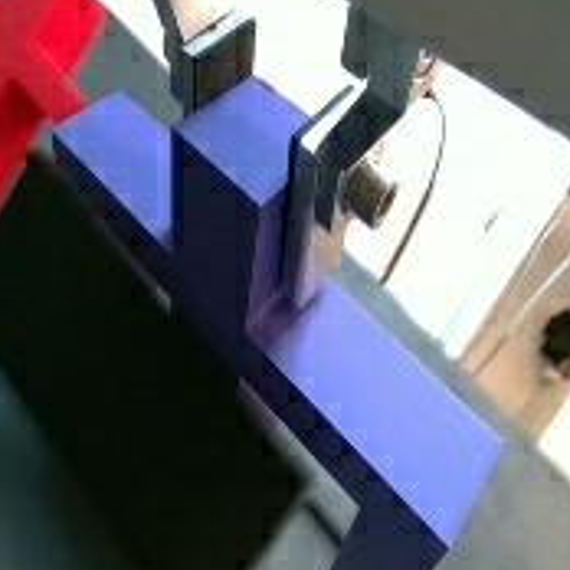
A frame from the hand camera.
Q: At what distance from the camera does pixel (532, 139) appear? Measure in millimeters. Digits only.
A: 572
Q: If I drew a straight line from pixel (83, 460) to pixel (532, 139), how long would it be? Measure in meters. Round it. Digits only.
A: 0.55
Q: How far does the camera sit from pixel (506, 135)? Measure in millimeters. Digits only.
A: 575
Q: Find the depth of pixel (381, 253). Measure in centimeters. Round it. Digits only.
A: 58
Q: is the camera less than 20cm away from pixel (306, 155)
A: yes
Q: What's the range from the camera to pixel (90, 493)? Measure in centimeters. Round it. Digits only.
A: 14
